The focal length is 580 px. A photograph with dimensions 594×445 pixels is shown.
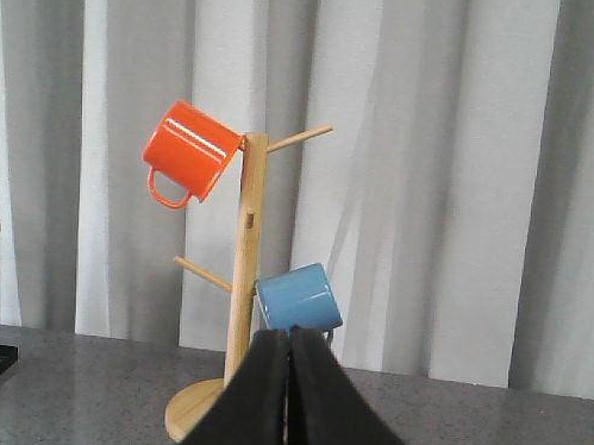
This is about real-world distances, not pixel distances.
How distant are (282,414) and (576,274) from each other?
0.67 metres

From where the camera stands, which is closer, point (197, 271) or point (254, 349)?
point (254, 349)

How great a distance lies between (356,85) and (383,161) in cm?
8.9

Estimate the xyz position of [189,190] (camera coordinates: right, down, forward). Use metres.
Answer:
(-0.098, -0.029, 0.537)

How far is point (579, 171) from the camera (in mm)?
652

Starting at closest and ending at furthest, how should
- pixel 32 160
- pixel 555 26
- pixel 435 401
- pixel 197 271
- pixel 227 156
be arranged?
pixel 227 156, pixel 197 271, pixel 555 26, pixel 435 401, pixel 32 160

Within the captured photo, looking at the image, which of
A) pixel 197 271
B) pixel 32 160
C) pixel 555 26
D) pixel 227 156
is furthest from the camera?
pixel 32 160

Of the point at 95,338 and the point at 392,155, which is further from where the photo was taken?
the point at 95,338

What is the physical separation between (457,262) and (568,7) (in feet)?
0.96

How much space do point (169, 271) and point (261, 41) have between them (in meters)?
0.31

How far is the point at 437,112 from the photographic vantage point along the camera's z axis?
661 mm

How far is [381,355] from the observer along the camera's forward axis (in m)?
0.73

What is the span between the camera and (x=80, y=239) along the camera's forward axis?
2.386ft

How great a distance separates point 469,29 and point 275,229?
0.31 m

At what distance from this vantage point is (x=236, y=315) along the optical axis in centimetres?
56.3

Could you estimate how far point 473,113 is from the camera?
64.2 cm

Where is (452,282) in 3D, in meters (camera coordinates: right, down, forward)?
(0.182, 0.070, 0.689)

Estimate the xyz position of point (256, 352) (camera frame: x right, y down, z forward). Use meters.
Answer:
(-0.007, 0.022, 0.100)

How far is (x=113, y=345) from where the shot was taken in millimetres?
730

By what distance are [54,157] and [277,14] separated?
1.088 ft

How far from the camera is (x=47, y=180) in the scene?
74.1 cm

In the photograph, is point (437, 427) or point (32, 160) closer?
point (437, 427)

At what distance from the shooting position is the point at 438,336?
0.71 meters
